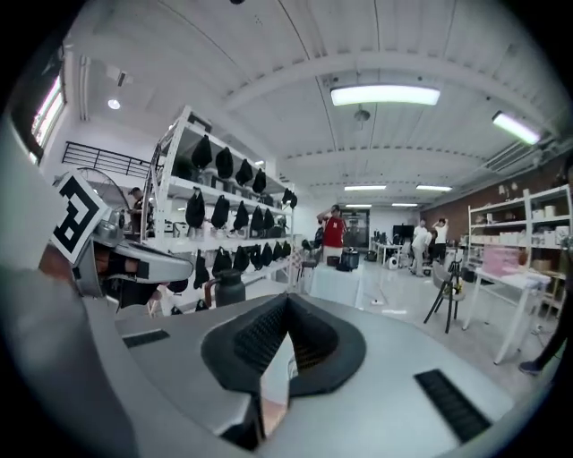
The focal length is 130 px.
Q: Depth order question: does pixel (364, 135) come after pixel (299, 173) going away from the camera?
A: nope
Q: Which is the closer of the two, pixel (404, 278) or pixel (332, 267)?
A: Pretty sure it's pixel (332, 267).
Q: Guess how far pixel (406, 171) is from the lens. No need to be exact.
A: Looks like 2.8 metres.
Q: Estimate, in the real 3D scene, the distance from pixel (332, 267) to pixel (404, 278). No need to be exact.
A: About 2.7 metres.
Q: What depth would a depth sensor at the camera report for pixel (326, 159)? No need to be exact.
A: Roughly 2.9 metres.
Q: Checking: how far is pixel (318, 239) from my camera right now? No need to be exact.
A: Roughly 2.7 metres from the viewpoint.
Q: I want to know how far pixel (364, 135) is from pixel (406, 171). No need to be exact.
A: Roughly 2.0 metres in a straight line.
